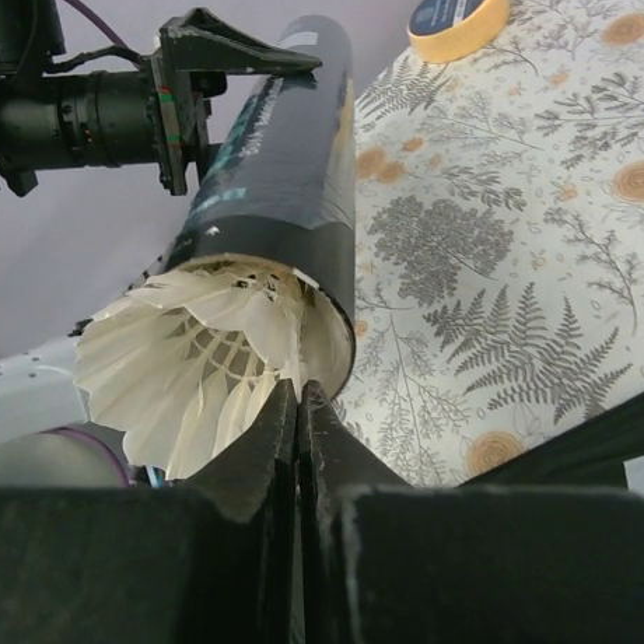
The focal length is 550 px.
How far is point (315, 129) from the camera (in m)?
0.234
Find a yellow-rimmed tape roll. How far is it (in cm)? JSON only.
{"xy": [459, 17], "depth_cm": 57.6}
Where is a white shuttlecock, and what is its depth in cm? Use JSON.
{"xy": [182, 360], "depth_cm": 16.4}
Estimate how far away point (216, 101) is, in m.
0.684
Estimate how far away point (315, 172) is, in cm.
20.0
